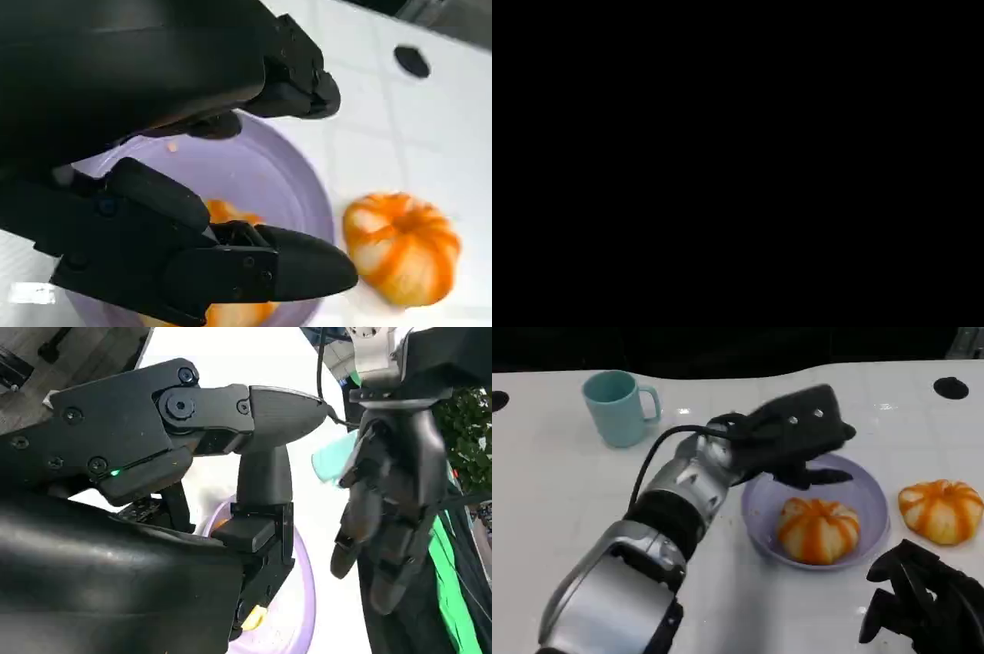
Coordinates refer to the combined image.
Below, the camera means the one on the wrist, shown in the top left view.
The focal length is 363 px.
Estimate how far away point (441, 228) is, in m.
0.30
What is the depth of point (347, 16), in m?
0.47
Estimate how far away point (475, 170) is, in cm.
41.9
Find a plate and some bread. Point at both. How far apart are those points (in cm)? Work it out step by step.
Plate: at (313, 197), depth ≈ 29.6 cm
Bread: at (403, 246), depth ≈ 28.0 cm
Offset in the image plane ≈ 7.9 cm
Depth offset = 29.6 - 28.0 = 1.6 cm
Straight-line distance = √(offset in the image plane² + depth offset²) = √(7.9² + 1.6²) = 8.1 cm
